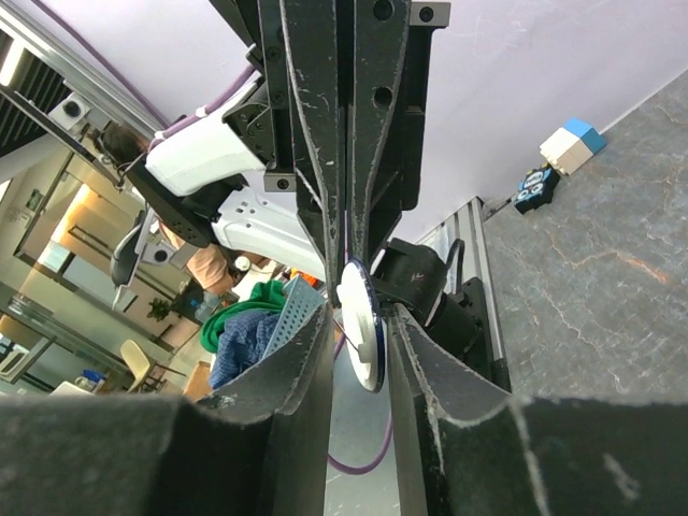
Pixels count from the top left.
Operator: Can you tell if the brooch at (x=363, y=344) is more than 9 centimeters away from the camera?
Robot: Yes.
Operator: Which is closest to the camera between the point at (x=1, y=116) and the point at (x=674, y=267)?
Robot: The point at (x=674, y=267).
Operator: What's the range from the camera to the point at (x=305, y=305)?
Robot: Approximately 93.0 centimeters.
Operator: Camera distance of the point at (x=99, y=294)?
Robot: Approximately 492.5 centimeters.
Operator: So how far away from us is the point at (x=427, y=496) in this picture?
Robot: Approximately 6.2 centimeters.
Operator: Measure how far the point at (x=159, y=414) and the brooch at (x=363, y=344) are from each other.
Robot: Approximately 10.1 centimeters.
